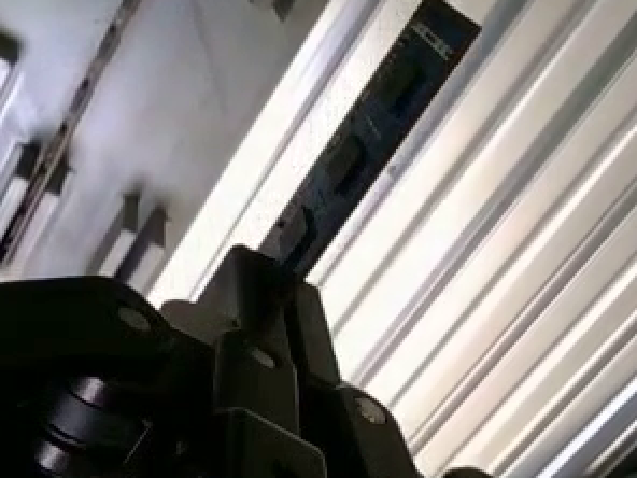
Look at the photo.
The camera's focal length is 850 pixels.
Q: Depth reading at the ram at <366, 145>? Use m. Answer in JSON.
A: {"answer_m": 0.144}
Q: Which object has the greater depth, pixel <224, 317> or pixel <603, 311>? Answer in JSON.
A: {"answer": "pixel <603, 311>"}
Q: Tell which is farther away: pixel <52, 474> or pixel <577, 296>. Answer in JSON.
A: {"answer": "pixel <577, 296>"}
